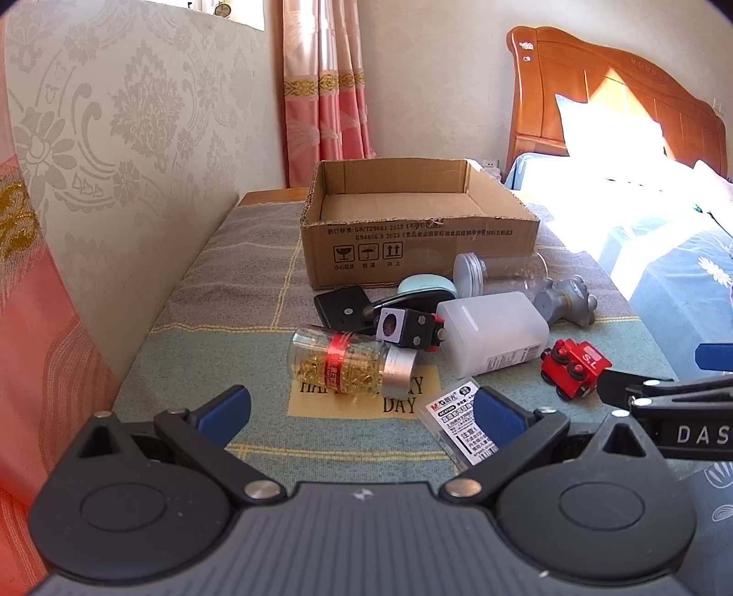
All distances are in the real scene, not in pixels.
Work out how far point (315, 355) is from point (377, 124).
141.7 centimetres.
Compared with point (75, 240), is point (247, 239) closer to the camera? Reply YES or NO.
NO.
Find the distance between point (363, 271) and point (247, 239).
19.0 centimetres.
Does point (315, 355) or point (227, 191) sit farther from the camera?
Point (227, 191).
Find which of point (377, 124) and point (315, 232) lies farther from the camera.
Point (377, 124).
